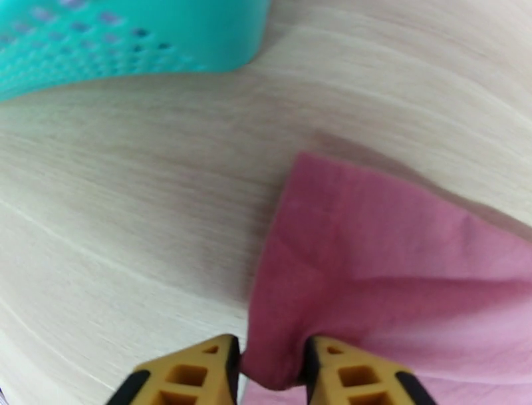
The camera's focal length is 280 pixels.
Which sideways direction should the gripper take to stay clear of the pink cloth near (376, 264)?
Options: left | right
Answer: left
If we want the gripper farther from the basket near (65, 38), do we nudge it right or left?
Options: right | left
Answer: right
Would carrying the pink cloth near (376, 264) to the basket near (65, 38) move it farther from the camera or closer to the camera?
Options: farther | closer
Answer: closer
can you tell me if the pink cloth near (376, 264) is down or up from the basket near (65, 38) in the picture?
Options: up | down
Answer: down
